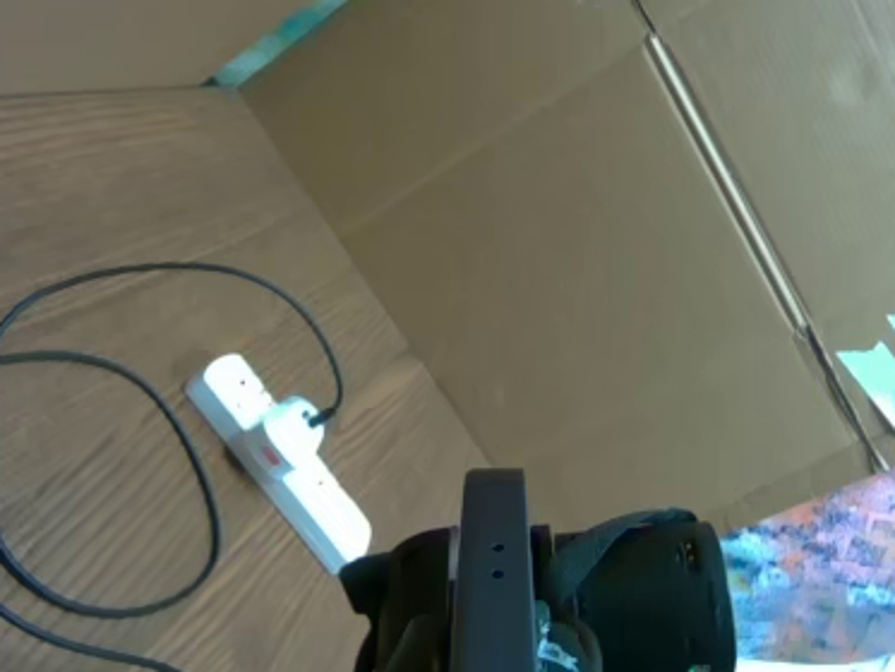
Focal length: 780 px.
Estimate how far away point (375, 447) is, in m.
0.831
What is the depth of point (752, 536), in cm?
105.4
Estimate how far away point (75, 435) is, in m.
0.513
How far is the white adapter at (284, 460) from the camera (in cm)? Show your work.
Real span ≈ 6.8 cm
Endpoints: (257, 483), (322, 430)
Span in the image = √((322 - 257)² + (483 - 430)²) = 84 px
Depth = focal length · real span / span in the image = 780 · 6.8 / 84 = 63.1 cm
